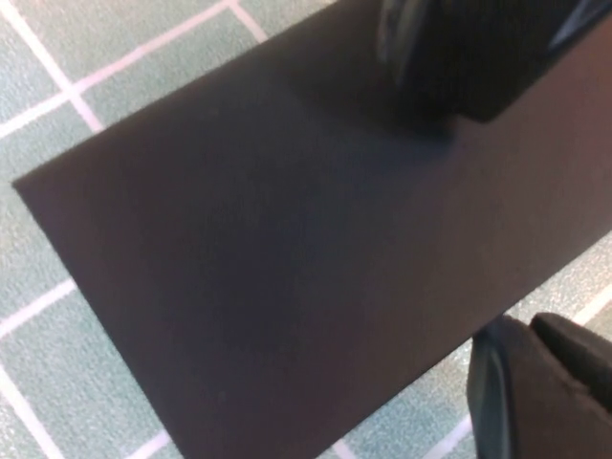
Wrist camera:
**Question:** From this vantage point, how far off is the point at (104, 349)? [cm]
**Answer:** 13 centimeters

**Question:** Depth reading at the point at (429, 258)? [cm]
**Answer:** 10 centimeters

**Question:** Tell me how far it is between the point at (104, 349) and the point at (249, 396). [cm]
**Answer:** 5 centimeters

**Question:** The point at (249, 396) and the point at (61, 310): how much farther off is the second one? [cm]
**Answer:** 4 centimeters

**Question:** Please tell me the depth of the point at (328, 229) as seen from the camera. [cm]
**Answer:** 10 centimeters

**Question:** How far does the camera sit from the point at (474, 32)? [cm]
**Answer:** 8 centimeters

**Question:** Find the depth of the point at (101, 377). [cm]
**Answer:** 13 centimeters

